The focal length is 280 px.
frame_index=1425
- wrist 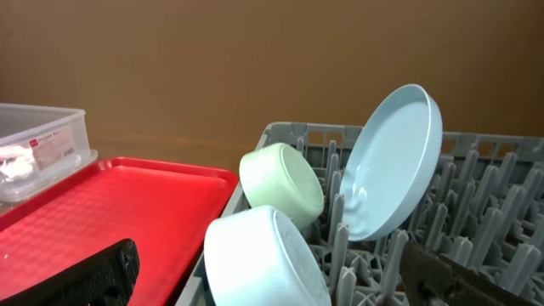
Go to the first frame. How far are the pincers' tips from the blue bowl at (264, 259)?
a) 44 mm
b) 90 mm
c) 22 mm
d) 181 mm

b

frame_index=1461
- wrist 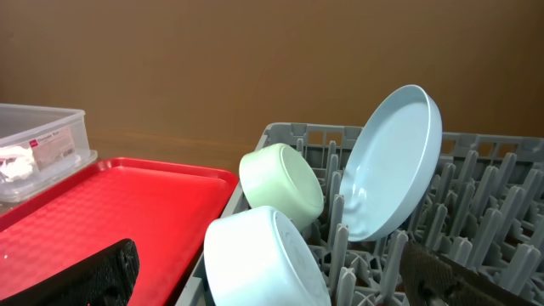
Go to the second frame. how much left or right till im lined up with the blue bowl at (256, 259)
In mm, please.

left 9 mm

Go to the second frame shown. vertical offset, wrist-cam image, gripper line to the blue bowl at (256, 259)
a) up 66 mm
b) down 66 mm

b

